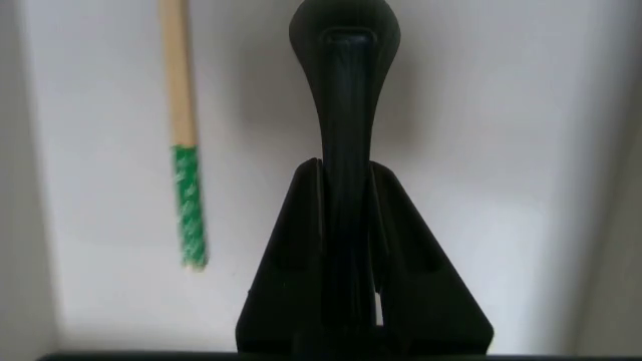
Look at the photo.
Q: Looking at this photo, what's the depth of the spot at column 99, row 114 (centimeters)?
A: 19.2
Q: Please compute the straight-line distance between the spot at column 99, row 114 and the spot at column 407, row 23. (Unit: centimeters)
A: 18.3
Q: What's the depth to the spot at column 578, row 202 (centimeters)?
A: 18.7
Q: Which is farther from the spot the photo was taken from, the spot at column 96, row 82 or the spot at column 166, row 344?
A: spot at column 166, row 344
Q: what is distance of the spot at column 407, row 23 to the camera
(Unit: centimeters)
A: 17.5
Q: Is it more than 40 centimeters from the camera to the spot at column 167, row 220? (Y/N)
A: N.
